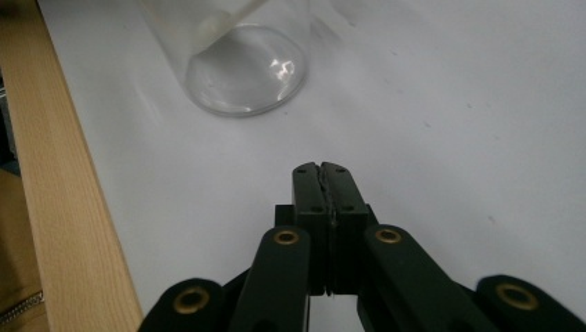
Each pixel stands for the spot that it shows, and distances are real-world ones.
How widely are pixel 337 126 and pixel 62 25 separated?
206 millimetres

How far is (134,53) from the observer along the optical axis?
0.193 metres

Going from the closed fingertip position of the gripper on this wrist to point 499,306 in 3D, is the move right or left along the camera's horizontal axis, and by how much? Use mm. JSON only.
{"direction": "right", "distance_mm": 27}

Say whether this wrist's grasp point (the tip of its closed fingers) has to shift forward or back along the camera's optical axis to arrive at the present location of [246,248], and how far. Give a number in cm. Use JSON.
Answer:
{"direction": "forward", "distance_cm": 2.2}

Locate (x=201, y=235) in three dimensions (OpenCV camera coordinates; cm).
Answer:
(-4.2, 3.2, 13.8)

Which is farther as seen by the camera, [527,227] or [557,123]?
[557,123]

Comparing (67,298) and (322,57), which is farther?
(322,57)

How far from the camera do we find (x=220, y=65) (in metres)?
0.183

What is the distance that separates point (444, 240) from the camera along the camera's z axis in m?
0.131

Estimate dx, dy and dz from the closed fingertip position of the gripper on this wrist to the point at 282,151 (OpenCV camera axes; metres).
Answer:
(-0.014, -0.014, 0.043)

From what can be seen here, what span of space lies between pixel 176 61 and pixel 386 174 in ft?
0.472

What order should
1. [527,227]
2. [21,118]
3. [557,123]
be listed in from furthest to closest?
[21,118] → [557,123] → [527,227]

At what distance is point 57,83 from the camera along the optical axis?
0.192 m

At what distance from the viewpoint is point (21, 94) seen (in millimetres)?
190

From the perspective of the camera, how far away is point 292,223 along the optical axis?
8.4cm

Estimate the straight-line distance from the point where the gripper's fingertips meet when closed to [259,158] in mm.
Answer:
51

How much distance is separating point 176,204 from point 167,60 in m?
0.098

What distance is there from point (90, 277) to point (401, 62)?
20.0 centimetres

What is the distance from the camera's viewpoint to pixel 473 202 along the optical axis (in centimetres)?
13.9

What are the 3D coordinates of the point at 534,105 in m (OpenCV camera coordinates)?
(0.131, -0.032, 0.161)

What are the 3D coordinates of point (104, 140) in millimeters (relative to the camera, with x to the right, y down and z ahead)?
(-104, -14, 164)

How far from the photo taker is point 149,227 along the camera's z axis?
141mm

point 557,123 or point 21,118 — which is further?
point 21,118

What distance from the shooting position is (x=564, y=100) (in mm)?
162

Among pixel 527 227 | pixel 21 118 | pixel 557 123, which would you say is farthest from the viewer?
pixel 21 118

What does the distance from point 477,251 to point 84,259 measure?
0.180 meters

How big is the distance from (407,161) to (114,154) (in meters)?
0.153
